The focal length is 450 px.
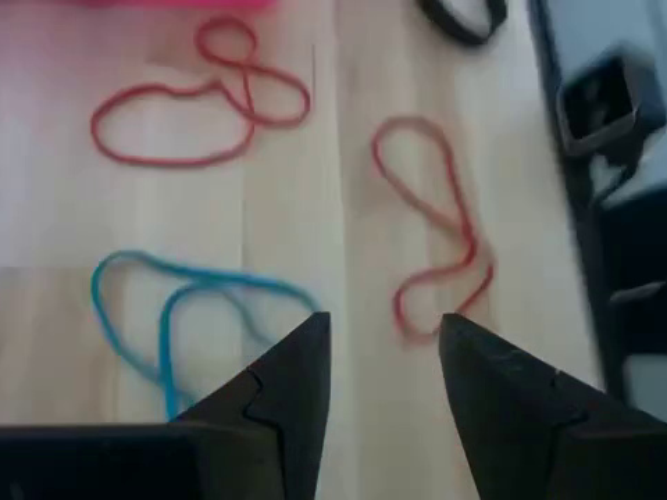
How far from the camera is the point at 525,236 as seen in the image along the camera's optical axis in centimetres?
24.2

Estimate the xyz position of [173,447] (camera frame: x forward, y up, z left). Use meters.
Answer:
(0.035, -0.015, 0.012)

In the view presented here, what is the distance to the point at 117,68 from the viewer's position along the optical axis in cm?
19.5

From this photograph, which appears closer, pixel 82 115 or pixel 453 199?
pixel 82 115

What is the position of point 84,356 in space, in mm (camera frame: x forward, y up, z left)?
(162, -38, 89)

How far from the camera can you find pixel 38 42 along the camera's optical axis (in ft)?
0.616

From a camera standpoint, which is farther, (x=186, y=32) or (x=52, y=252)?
(x=186, y=32)

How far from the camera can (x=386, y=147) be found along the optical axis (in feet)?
0.750

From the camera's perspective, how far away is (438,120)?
24.5 cm

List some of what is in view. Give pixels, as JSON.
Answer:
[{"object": "long red band", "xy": [467, 231]}, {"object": "looped red band", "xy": [199, 103]}, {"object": "blue band", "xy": [170, 306]}]

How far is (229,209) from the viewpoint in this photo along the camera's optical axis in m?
0.194

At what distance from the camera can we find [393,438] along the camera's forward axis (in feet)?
0.622

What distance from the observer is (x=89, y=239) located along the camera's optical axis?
0.174m

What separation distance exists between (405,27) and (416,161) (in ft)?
0.280

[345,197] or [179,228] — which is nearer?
[179,228]

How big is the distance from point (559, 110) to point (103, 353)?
27.0cm

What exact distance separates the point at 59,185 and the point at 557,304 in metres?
0.241

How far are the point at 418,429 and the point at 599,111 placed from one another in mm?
194
